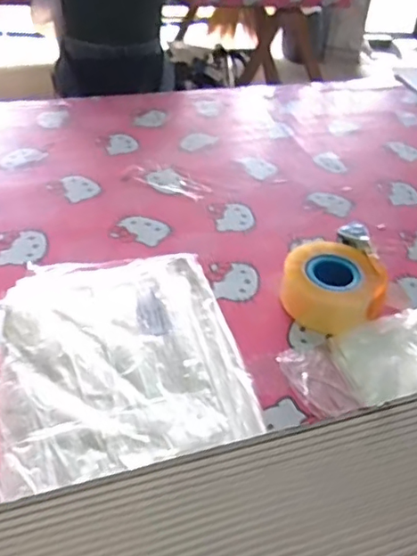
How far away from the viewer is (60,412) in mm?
594

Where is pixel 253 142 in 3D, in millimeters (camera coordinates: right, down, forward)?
(86, -260, 1095)

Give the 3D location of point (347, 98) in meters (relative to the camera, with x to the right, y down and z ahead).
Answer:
(0.333, -0.428, 1.349)

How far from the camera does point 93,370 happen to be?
631mm

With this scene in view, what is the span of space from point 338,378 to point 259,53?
187.0 cm

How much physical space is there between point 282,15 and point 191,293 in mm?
1750

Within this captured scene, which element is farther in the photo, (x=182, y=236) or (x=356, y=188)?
(x=356, y=188)

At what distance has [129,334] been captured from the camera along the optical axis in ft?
2.19

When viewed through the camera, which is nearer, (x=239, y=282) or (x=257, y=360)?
(x=257, y=360)

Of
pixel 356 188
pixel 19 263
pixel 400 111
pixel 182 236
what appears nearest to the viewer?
pixel 19 263

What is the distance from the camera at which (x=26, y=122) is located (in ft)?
3.64

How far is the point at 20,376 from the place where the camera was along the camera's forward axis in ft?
2.05

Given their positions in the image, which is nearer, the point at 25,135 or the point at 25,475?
the point at 25,475

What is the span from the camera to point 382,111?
1.28 meters

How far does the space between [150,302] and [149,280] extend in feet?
0.10

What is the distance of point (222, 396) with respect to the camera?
0.62 meters

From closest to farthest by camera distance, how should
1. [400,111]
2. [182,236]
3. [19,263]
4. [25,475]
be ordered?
[25,475] < [19,263] < [182,236] < [400,111]

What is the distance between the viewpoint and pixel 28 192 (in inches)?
36.97

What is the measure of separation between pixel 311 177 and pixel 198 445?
1.995 feet

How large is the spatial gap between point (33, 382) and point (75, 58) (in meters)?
1.19

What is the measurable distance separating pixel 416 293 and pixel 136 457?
461 mm

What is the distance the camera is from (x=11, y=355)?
0.64 m

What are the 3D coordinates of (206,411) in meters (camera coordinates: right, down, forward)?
(-0.002, 0.134, 0.596)
